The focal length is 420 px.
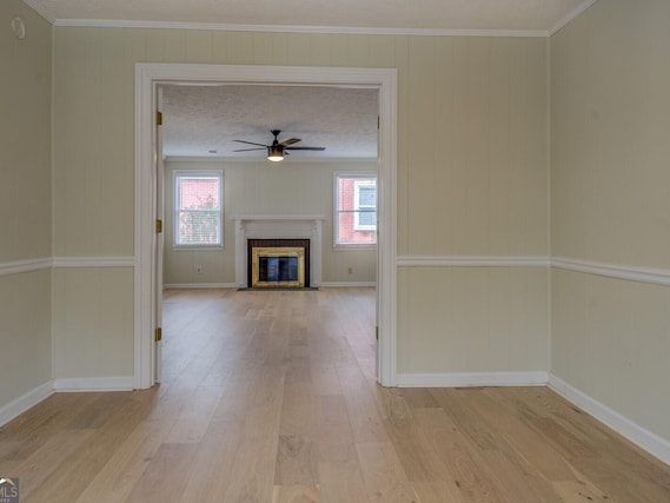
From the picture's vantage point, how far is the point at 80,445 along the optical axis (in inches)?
80.6

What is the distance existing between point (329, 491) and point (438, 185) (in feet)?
6.65

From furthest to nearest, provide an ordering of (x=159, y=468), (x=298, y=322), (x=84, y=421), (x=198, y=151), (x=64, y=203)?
(x=198, y=151) > (x=298, y=322) > (x=64, y=203) > (x=84, y=421) > (x=159, y=468)

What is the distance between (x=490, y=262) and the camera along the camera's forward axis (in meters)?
2.98

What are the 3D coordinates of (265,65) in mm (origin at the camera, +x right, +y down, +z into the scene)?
(-468, -1247, 2817)

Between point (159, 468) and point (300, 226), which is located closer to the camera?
point (159, 468)

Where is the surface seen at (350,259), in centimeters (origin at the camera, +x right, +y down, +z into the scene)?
(30, 17, 851)

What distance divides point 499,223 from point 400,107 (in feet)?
3.45

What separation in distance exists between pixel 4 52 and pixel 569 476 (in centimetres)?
352

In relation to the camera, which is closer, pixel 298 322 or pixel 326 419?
pixel 326 419

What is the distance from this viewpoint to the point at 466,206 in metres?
2.96

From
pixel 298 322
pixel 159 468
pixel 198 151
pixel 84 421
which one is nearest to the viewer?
pixel 159 468

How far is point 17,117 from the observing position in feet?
7.77

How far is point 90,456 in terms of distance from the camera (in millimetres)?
1948

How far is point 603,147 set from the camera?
2.45 metres

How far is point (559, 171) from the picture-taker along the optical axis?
287 cm

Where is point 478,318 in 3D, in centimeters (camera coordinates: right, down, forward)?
(100, 47, 298)

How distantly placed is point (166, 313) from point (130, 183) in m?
3.21

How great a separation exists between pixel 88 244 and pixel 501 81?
3010 millimetres

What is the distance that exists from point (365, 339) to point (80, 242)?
263 cm

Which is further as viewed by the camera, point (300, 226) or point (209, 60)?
point (300, 226)

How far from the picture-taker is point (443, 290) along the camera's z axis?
117 inches

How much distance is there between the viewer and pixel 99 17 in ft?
8.75
